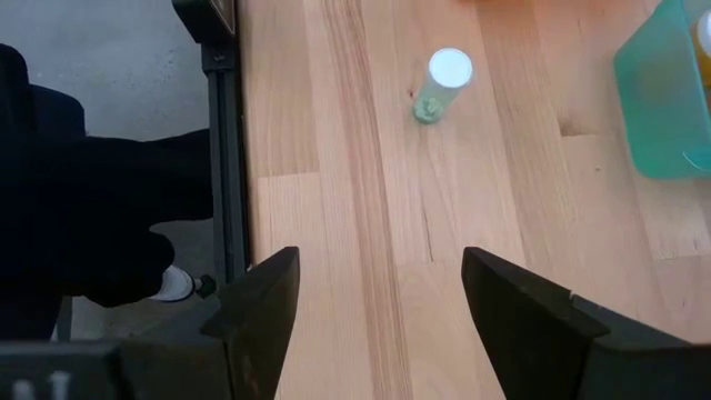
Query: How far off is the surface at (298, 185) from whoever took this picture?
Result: Approximately 26.8 centimetres
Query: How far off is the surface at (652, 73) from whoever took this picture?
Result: Approximately 25.0 centimetres
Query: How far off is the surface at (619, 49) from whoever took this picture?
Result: Approximately 28.4 centimetres
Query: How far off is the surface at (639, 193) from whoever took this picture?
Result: Approximately 27.2 centimetres
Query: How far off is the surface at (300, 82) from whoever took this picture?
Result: Approximately 28.2 centimetres
